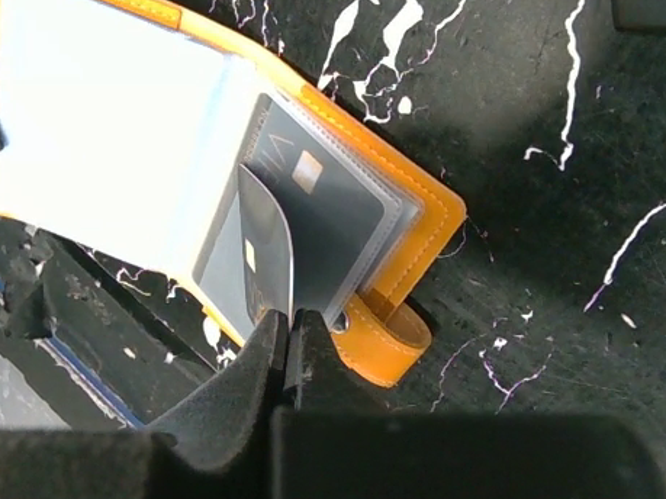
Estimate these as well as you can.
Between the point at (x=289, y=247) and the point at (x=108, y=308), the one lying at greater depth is the point at (x=108, y=308).
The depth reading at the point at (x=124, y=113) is 0.20 m.
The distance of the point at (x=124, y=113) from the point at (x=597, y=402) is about 0.16 m.
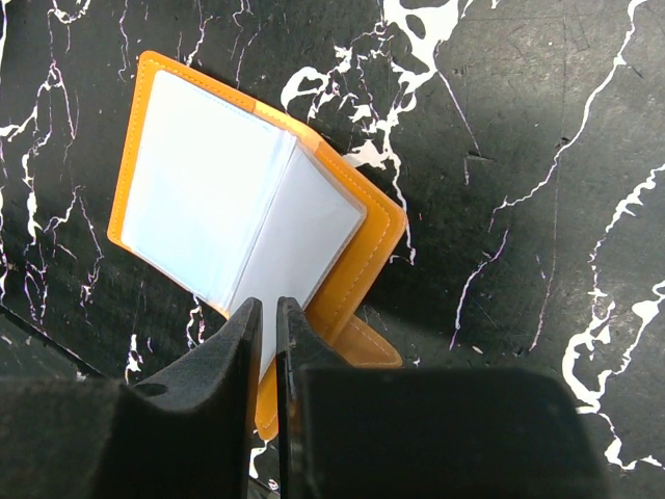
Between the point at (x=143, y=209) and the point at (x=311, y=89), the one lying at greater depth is the point at (x=143, y=209).
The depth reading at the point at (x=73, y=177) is 0.24 m.
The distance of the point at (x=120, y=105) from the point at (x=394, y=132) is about 0.14 m.
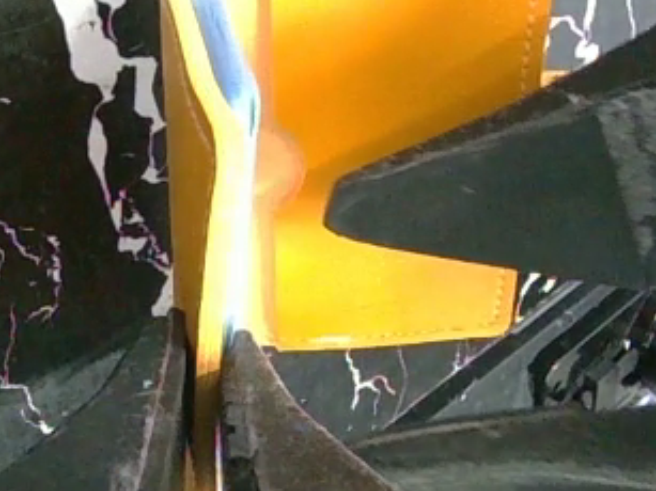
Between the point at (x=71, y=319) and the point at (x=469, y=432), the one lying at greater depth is the point at (x=71, y=319).
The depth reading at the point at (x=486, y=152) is 0.17 m.
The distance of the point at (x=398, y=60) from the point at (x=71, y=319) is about 0.09 m.
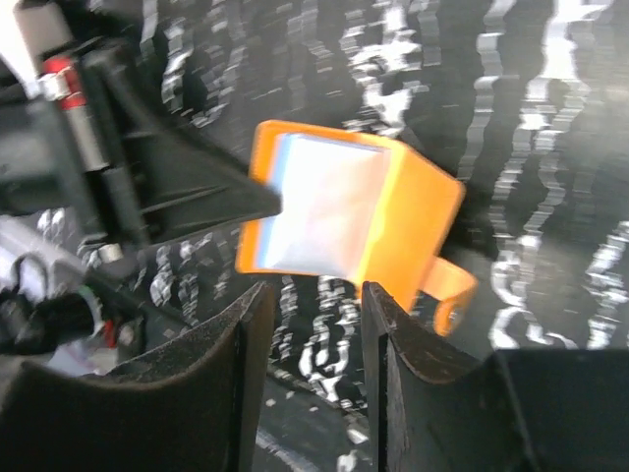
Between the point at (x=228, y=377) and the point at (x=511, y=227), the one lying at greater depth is the point at (x=511, y=227).
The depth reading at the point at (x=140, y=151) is 0.22 m.
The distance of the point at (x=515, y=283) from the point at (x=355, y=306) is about 0.12 m.
